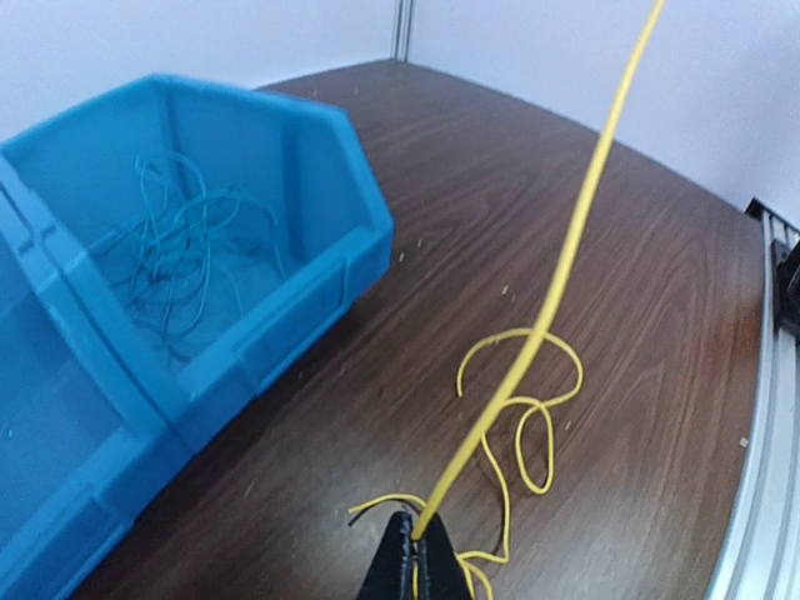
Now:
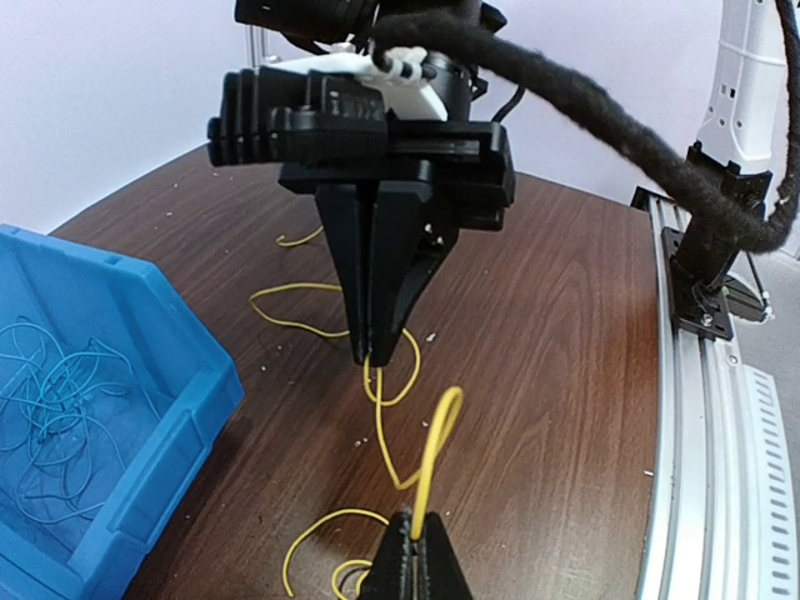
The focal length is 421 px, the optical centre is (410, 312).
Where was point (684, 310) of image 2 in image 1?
[787, 312]
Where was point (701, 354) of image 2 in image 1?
[796, 356]
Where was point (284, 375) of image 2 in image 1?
[422, 268]
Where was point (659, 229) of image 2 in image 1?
[769, 240]
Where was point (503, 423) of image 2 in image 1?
[624, 358]
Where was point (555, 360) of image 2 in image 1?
[672, 319]
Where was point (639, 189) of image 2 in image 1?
[754, 201]
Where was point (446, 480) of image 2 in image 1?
[570, 395]
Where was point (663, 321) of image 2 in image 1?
[766, 318]
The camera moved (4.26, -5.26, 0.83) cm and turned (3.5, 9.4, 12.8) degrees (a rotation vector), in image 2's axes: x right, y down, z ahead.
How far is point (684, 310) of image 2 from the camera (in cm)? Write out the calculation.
In image 1: (787, 312)
Lens distortion: too large to triangulate
Depth by eye: about 34.1 cm
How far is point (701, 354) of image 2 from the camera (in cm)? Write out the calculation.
In image 1: (796, 356)
Lens distortion: too large to triangulate
Depth by eye: about 31.6 cm
